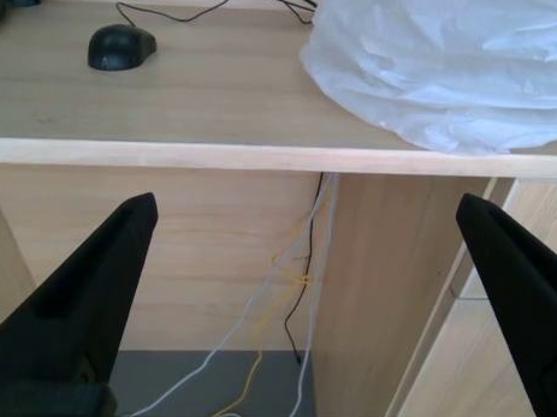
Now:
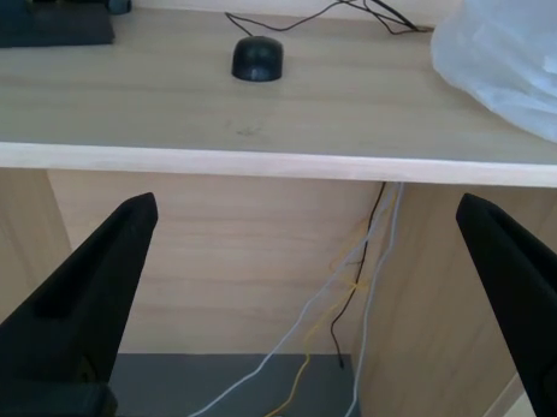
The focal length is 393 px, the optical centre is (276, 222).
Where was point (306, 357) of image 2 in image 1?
[258, 353]
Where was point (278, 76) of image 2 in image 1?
[135, 65]
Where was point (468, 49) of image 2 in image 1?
[321, 33]
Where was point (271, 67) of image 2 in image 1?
[128, 56]
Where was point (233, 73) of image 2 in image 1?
[89, 63]
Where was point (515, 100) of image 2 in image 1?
[347, 83]
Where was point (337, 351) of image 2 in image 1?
[292, 347]
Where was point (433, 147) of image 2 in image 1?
[233, 131]
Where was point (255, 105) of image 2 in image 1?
[84, 93]
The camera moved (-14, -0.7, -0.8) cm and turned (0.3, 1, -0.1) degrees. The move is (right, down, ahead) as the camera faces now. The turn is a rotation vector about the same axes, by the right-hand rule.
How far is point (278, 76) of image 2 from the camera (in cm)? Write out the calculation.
Match in image 1: (135, 65)
Lens distortion: small
With the camera's turn undone = (135, 65) rotated by (-0.3, -1, 0.1) degrees = (128, 66)
Shift in x = 128 - 278 = -150 px
Pixels from centre = 128 - 276 = -148 px
Depth = (focal length · move right - pixels from centre · move ahead) / shift = (393 · (-14) - (-148) · (-0.8)) / (-150) = (-5502 - 118.4) / (-150) = -5620.4 / (-150) = 37.5 cm
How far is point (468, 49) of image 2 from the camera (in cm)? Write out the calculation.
Match in image 1: (321, 33)
Lens distortion: small
With the camera's turn undone = (321, 33) rotated by (-0.3, -1, 0.1) degrees = (314, 36)
Shift in x = 314 - 468 = -154 px
Pixels from centre = 314 - 276 = 38 px
Depth = (focal length · move right - pixels from centre · move ahead) / shift = (393 · (-14) - 38 · (-0.8)) / (-154) = (-5502 - (-30.4)) / (-154) = -5471.6 / (-154) = 35.5 cm
